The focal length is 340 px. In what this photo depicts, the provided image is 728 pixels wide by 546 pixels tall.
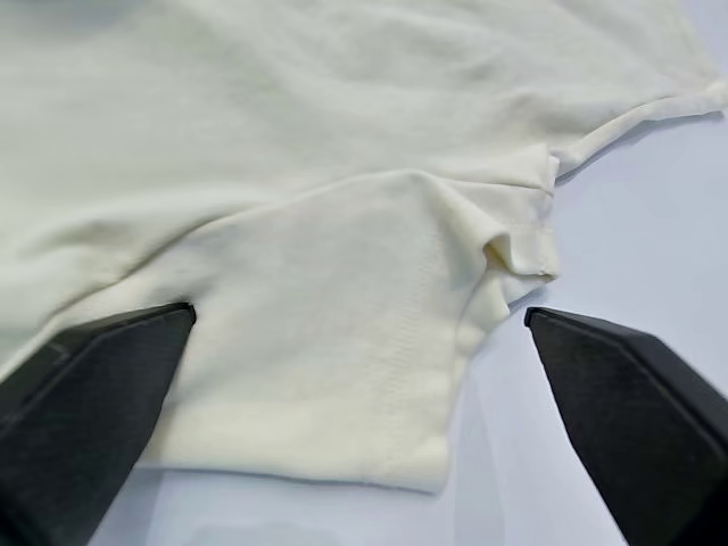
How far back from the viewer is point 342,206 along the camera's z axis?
0.106 m

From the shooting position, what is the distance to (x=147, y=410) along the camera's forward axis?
77 mm

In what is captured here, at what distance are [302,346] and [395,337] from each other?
0.095 ft

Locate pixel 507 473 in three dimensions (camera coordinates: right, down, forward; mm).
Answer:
(53, 67, 128)

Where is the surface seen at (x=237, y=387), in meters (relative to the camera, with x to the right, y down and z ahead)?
(-0.033, 0.025, 0.091)

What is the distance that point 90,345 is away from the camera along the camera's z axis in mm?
61

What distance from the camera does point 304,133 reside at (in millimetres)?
114

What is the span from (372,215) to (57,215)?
0.082 metres

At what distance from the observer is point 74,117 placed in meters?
0.099

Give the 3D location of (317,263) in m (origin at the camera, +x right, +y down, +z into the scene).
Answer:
(-0.014, -0.009, 0.102)

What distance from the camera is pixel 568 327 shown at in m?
0.079

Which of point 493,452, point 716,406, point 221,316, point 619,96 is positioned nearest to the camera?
point 716,406

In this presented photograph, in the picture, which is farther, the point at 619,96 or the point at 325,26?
the point at 619,96

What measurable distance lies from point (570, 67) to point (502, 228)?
0.461 ft

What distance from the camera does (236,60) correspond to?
11.8 cm

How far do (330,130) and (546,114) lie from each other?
0.119 metres

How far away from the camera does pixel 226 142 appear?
0.109 meters

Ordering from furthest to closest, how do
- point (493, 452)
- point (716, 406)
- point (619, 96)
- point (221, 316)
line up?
point (619, 96)
point (493, 452)
point (221, 316)
point (716, 406)

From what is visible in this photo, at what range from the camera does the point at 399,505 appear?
0.111 metres

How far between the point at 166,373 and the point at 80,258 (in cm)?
3.4

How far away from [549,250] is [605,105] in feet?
0.363

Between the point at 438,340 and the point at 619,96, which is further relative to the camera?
the point at 619,96
